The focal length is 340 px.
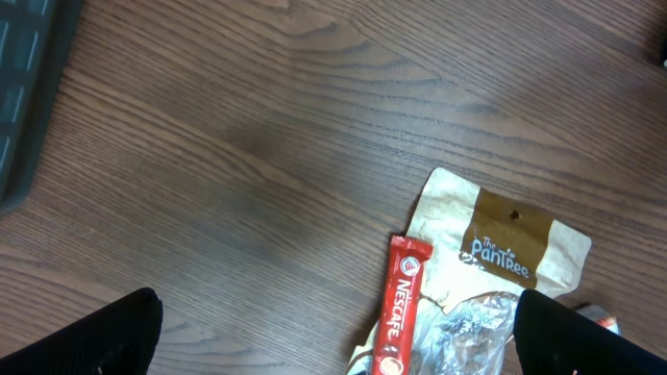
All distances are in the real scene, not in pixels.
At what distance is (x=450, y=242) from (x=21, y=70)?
12.83 inches

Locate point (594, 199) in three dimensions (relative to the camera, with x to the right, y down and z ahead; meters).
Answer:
(0.225, 0.010, 0.291)

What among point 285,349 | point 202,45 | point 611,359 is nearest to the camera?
point 611,359

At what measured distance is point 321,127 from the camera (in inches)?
10.79

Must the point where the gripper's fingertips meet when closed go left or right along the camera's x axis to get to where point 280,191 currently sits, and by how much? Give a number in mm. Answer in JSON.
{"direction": "left", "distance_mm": 44}

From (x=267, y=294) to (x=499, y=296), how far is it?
19.5cm

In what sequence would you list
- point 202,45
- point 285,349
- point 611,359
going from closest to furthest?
point 611,359 < point 202,45 < point 285,349

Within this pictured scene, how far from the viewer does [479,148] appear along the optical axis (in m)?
0.281

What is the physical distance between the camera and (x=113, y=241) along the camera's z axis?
0.284 meters

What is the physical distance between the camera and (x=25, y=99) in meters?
0.230

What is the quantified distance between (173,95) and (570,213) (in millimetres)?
347

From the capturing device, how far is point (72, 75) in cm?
26.1

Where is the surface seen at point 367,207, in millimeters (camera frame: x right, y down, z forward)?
(27, 17, 286)

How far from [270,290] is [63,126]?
21.4 centimetres

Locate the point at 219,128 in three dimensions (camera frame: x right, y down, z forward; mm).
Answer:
(-93, -48, 271)

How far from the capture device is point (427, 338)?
0.959 feet

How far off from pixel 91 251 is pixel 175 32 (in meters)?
0.195

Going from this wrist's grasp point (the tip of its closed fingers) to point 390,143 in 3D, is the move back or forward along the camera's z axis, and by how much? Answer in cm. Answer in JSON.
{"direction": "forward", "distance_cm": 18.3}

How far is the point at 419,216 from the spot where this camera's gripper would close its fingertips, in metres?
0.202

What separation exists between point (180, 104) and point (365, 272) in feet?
0.676

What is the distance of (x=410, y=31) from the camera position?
0.264 m

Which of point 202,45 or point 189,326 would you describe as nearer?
point 202,45

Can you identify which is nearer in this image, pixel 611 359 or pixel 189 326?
pixel 611 359

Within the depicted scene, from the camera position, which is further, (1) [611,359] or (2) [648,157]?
(2) [648,157]

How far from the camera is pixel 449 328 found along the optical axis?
29.0cm

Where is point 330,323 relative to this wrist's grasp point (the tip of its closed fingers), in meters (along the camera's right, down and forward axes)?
(-0.003, 0.088, 0.208)

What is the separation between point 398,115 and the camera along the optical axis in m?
0.274
